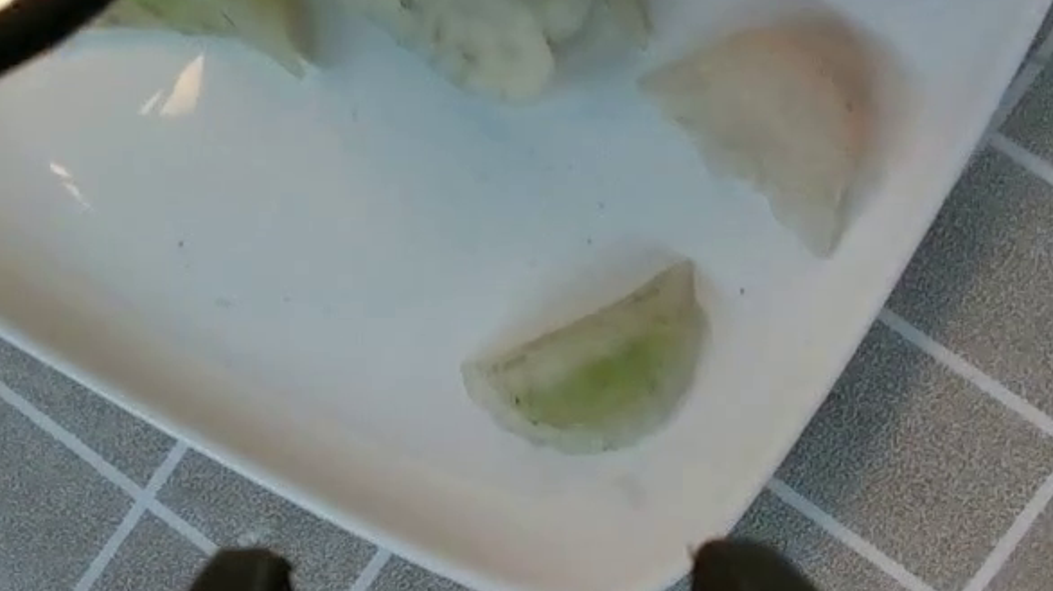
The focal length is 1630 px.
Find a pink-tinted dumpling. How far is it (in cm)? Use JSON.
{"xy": [766, 110], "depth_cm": 30.4}
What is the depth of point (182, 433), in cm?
32.6
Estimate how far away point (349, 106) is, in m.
0.34
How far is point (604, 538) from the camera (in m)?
0.31
